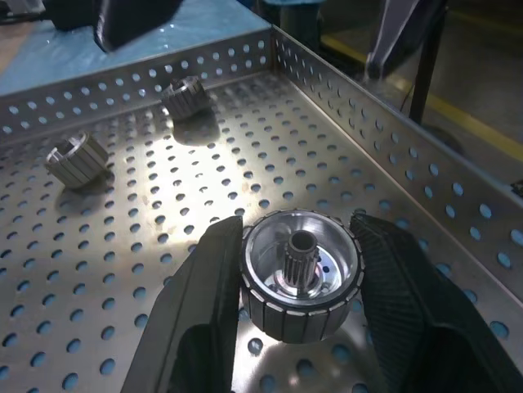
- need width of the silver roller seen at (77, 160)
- 1.4 in
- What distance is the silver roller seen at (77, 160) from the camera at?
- 8.2 in
